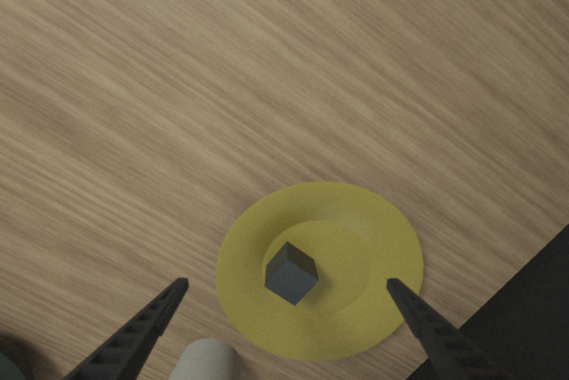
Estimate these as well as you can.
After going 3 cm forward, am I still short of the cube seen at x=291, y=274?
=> Yes
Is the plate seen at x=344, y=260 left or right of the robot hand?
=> right
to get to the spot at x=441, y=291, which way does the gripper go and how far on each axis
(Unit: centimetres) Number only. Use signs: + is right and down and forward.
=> (13.7, 8.2, 10.9)
